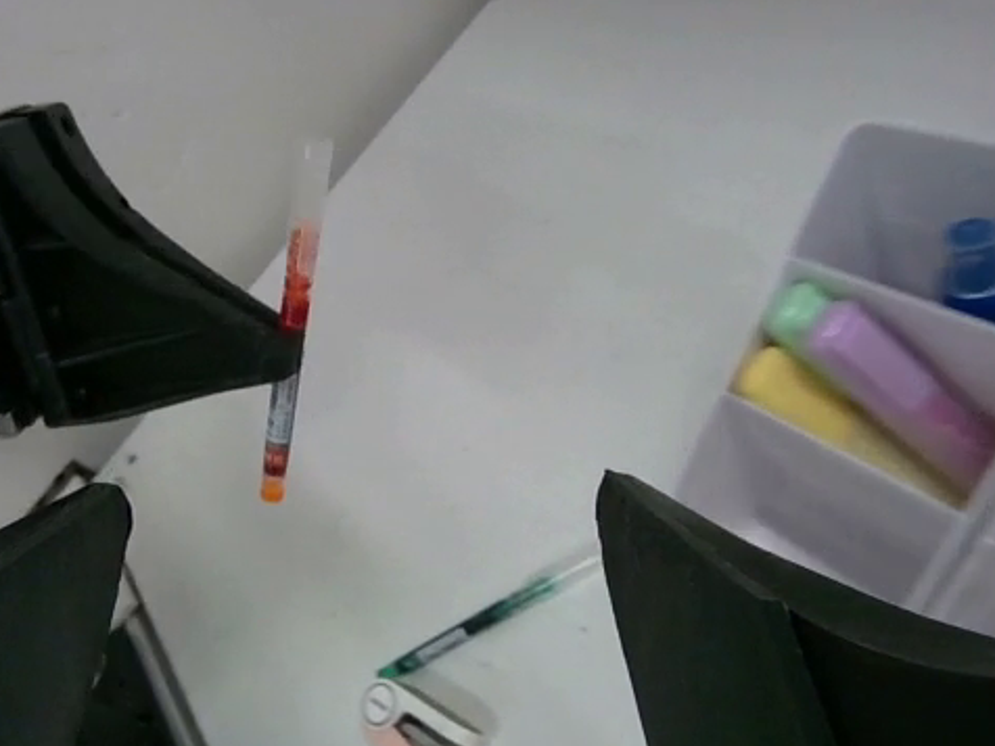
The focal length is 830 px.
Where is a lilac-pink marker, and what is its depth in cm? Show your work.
Pixel: (858, 354)
Edges: (879, 421), (927, 366)
Span in pixels = sqrt((927 - 879)**2 + (421 - 366)**2) = 73 px
Actual span ~ 2.4 cm
Depth = focal length * actual span / span in pixels = 830 * 2.4 / 73 = 27.3 cm
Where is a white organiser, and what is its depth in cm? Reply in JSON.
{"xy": [975, 567], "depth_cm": 24.3}
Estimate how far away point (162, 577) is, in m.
0.61
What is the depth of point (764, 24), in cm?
52.0
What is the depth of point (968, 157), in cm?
26.1
